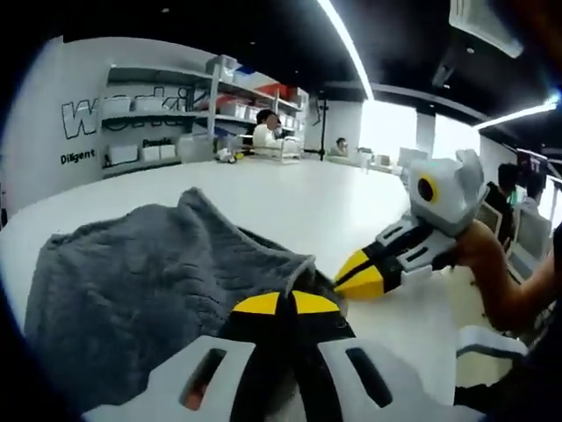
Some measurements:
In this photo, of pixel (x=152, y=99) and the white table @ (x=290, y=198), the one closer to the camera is the white table @ (x=290, y=198).
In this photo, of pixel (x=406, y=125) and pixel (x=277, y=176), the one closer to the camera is pixel (x=277, y=176).
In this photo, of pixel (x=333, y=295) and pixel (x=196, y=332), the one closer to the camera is pixel (x=196, y=332).
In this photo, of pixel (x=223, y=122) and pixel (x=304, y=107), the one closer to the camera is pixel (x=223, y=122).
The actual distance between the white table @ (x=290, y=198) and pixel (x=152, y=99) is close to 240 cm.
